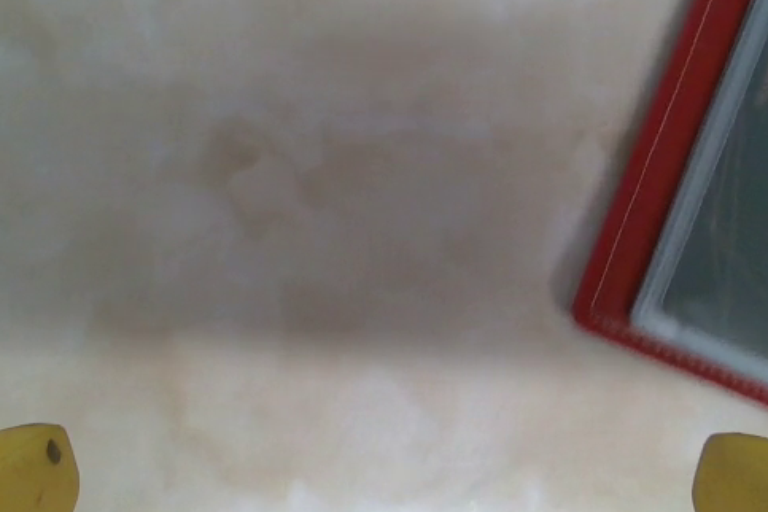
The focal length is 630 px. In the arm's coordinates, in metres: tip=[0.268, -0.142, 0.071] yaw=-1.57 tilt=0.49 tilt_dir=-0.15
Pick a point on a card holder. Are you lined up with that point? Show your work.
Card holder: at (678, 164)
Spot straight below the gripper: (365, 379)
Error right in the image ≈ 0.073 m
Error up in the image ≈ 0.052 m
Image right, in the arm's axes = (cos(yaw), sin(yaw)) = (cos(-1.57), sin(-1.57)) = (0.001, -1.000)
Image up, in the arm's axes = (-sin(yaw), cos(yaw)) = (1.000, 0.001)
Move = error right × image right + error up × image up = 0.073 × (0.001, -1.000) + 0.052 × (1.000, 0.001) = (0.052, -0.073) m
Target = tip + move = (0.268, -0.142) + (0.052, -0.073) = (0.320, -0.215) m
Length of the move = √(0.052² + (-0.073)²) = 0.090 m
Lined up (within 0.02 m)? 0.090 ≥ 0.02, so no
